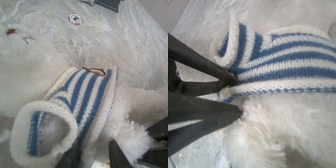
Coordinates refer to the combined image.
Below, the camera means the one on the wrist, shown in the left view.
The end effector points straight at the knitted sweater near (84, 93) after shifting 0.01 m to the left and 0.04 m up.
Measured at the fingertips, my distance to the poker chip near (75, 19) is 0.31 m.
Along where the gripper points, the separation between its tips and the knitted sweater near (84, 93) is 0.03 m.
In this image, the depth of the teddy bear near (0, 81) is roughly 0.11 m.
Centering the tool tip on the teddy bear near (0, 81) calls for a sideways translation of 0.10 m to the left.
